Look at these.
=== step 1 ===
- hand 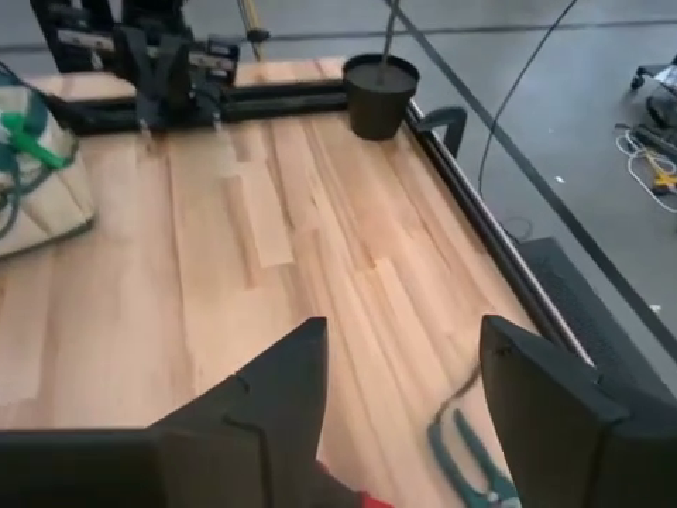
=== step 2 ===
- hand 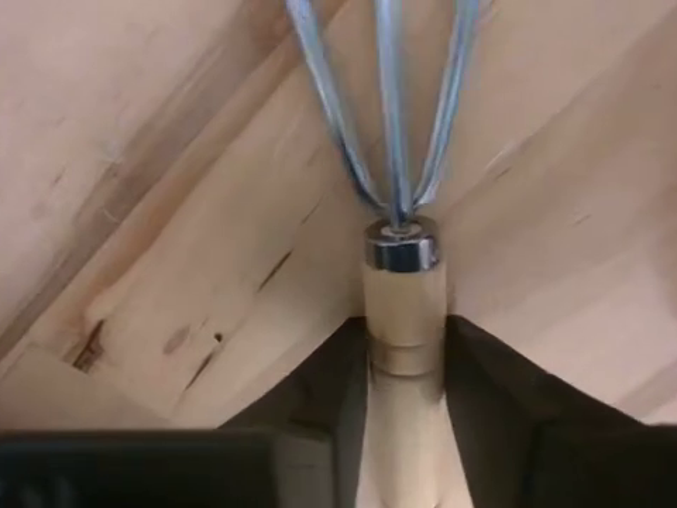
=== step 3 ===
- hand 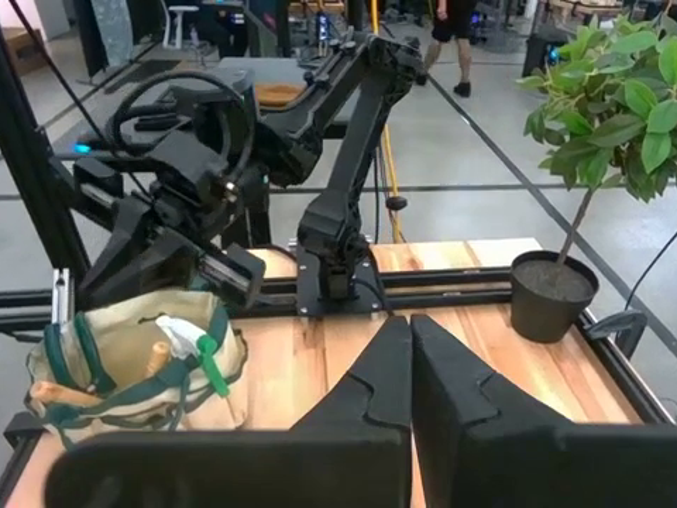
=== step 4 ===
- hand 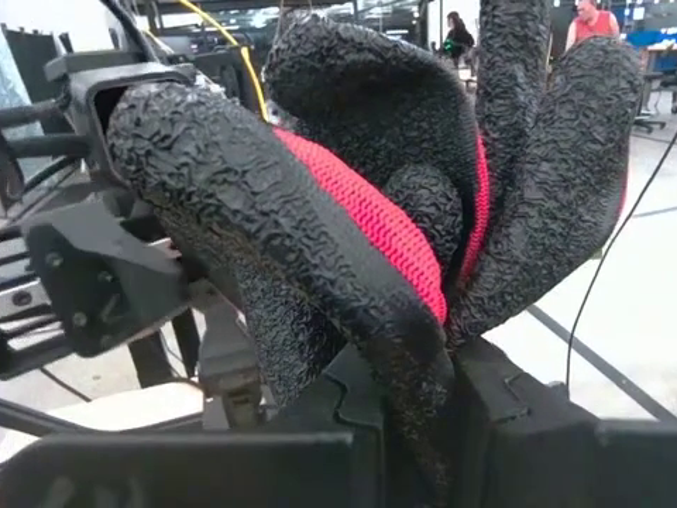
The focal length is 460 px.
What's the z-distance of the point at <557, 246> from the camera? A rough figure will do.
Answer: 9 cm
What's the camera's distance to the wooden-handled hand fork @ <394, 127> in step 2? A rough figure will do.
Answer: 8 cm
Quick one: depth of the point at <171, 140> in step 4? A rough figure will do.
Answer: 6 cm
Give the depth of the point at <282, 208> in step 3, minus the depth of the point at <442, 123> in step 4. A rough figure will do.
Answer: 257 cm
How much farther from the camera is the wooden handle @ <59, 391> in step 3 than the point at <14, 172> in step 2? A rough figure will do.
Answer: 33 cm
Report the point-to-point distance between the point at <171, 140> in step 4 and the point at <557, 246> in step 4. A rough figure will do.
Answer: 7 cm
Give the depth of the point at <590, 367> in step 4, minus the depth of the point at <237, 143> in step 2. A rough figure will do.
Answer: 184 cm
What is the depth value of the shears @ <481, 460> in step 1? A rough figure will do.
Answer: 42 cm
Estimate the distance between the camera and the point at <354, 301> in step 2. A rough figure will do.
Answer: 10 cm
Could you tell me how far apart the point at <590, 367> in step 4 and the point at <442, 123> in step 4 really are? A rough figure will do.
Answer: 220 cm
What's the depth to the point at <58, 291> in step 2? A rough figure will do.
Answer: 10 cm
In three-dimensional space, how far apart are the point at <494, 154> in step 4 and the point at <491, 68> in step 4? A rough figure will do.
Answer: 2 cm
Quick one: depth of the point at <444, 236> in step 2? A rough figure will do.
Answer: 10 cm
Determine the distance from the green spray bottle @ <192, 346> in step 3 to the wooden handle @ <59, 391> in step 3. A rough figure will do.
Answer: 12 cm
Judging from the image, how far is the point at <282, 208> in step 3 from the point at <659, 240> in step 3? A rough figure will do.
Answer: 214 cm
